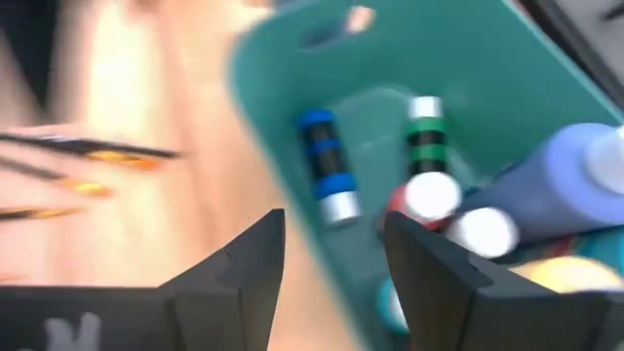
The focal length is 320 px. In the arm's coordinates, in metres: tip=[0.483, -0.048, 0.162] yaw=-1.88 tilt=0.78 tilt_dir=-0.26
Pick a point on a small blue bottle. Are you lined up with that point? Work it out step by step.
Small blue bottle: pixel (327, 180)
Spot straight below the gripper: (330, 280)
Offset right in the picture ~ -0.003 m
Offset up in the picture ~ 0.074 m
Picture right, in the arm's axes = (cos(yaw), sin(yaw)) = (cos(-1.88), sin(-1.88)) = (-0.304, -0.953)
Picture up, in the arm's axes = (-sin(yaw), cos(yaw)) = (0.953, -0.304)
Move = offset right * picture right + offset up * picture up = -0.003 * (-0.304, -0.953) + 0.074 * (0.953, -0.304) = (0.071, -0.020) m
Target = tip + move = (0.483, -0.048) + (0.071, -0.020) = (0.554, -0.068) m
Length of the move = sqrt(0.071**2 + (-0.020)**2) = 0.074 m
Lined up (within 0.02 m)? 0.074 >= 0.02, so no
